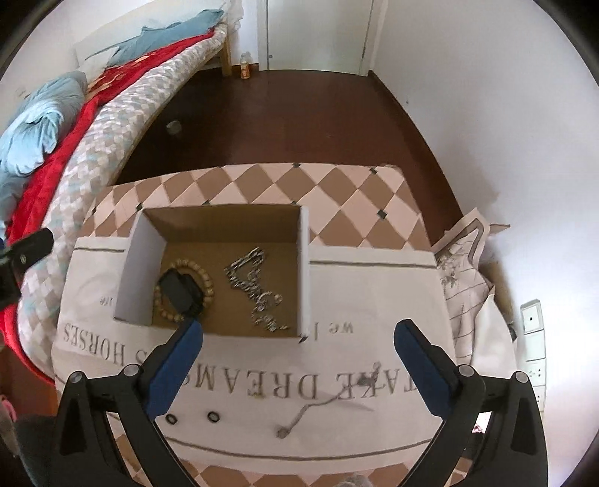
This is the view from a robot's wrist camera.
Depth estimate for pixel (x=488, y=290), please. Report lengths in centimetres. Return JSON. Answer: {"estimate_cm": 54}
Depth estimate for the box at (x=137, y=262), please. Report lengths in centimetres. Return JSON. Answer: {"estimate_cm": 20}
Depth estimate for pixel (x=462, y=342), please. Report lengths in centimetres. Return JSON. Answer: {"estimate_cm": 45}
Depth estimate for pixel (x=243, y=212), please. Report lengths in centimetres. Return JSON. Answer: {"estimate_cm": 22}
Depth estimate for pixel (x=347, y=392), please. Report lengths in centimetres. Return JSON. Answer: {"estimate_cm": 20}
Depth estimate for pixel (x=331, y=101), please. Report lengths in centimetres. Return JSON. Answer: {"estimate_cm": 126}
